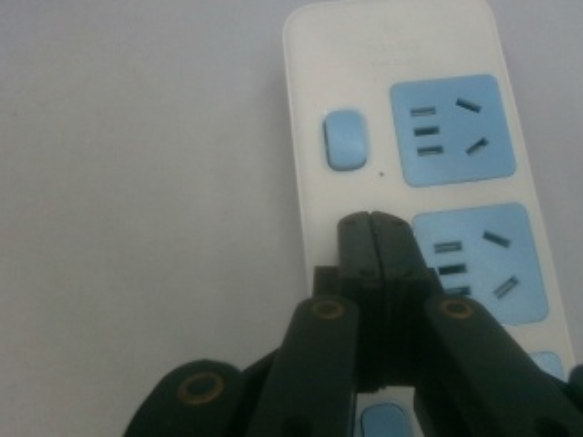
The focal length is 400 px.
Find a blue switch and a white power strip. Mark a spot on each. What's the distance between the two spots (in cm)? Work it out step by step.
Blue switch: at (343, 139), depth ≈ 11.9 cm
White power strip: at (405, 62), depth ≈ 12.7 cm
Gap across the image ≈ 3.3 cm
Depth gap = 12.7 − 11.9 = 0.8 cm
Distance = √(gap across the image² + depth gap²) = √(3.3² + 0.8²) = 3.4 cm
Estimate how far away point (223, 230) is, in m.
0.144
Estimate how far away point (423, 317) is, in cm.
7.0
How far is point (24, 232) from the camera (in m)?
0.143
